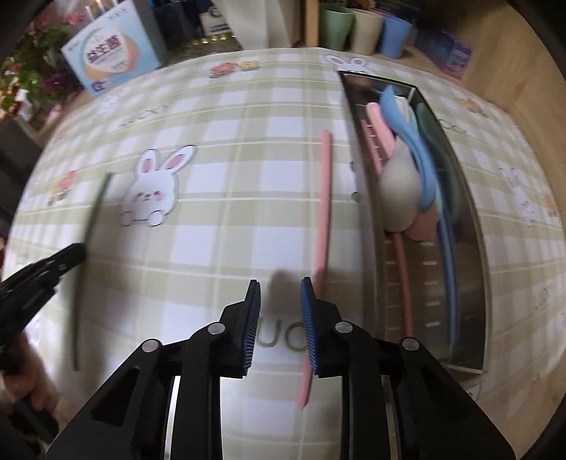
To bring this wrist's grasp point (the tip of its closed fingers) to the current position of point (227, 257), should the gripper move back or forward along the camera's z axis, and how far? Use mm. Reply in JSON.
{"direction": "forward", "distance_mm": 24}

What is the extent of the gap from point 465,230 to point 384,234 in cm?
6.9

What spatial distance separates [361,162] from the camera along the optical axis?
13.3cm

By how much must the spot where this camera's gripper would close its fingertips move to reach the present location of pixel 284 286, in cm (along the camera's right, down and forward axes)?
(0.2, -0.2, 1.4)

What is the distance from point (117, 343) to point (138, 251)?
0.277 ft

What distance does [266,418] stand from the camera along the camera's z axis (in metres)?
0.110

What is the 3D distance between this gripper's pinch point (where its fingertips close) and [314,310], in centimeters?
4.2

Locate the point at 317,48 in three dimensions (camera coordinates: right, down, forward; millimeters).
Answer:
(66, -326, 275)

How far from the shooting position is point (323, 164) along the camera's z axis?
0.178m

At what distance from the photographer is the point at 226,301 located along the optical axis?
0.465ft

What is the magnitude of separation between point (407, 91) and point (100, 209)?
1.198 feet

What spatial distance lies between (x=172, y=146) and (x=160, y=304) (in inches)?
6.25

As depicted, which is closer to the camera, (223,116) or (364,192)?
(364,192)

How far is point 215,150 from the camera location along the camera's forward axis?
19.1cm

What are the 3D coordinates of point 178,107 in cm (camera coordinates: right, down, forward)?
(-13.2, -16.6, 22.8)

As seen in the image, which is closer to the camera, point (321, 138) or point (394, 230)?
point (394, 230)

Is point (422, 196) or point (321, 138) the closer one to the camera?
point (422, 196)

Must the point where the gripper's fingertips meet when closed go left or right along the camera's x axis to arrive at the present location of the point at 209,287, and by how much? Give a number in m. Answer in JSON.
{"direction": "left", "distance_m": 0.051}

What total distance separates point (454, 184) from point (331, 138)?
0.120 m

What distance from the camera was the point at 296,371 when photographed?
12.3 centimetres

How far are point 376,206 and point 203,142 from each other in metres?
0.173

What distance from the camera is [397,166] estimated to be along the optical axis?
0.148m

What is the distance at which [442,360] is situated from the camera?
0.112 m

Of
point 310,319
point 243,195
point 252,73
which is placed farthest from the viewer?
point 252,73

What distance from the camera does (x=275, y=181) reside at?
174 millimetres

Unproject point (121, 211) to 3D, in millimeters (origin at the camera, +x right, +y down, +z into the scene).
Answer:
(-157, -23, 175)

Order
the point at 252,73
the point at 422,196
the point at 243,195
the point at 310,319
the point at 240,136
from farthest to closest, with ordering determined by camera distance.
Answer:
the point at 252,73 → the point at 240,136 → the point at 243,195 → the point at 422,196 → the point at 310,319
